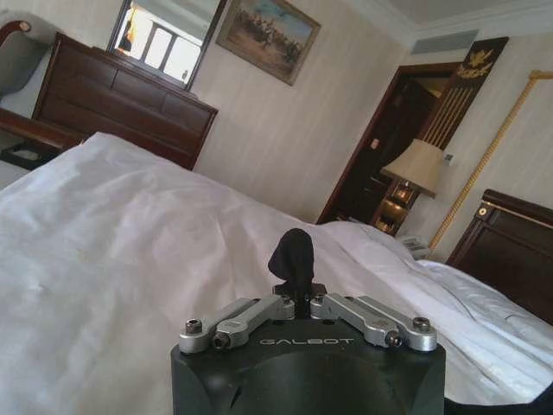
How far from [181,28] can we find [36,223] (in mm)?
2798

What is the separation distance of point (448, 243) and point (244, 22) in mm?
2453

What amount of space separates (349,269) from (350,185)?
2.725 m

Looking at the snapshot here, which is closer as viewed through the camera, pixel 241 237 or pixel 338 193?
pixel 241 237

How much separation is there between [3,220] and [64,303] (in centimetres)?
22.5

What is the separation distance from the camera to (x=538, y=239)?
1.813 meters

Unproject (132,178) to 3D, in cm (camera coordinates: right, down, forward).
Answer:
(-39.7, -9.1, 92.5)

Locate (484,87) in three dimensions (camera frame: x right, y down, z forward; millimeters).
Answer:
(1508, -909, 2479)

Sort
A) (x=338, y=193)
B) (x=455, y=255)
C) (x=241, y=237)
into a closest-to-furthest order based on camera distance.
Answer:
(x=241, y=237) < (x=455, y=255) < (x=338, y=193)

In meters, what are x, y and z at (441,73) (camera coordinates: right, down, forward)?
(1.436, -1.212, 2.974)

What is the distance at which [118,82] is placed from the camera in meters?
2.443

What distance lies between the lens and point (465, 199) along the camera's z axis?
90.98 inches

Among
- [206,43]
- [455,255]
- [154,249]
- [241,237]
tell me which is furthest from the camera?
[206,43]

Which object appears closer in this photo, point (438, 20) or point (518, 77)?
point (518, 77)

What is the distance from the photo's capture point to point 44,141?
1.137m

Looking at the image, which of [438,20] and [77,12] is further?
[438,20]

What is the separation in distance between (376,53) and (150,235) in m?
3.448

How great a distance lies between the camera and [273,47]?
310.6 centimetres

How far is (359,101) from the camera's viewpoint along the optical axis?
3543mm

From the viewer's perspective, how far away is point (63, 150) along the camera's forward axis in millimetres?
1150

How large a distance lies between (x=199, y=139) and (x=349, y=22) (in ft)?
6.137

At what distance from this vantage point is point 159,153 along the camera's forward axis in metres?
2.689

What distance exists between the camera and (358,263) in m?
1.262
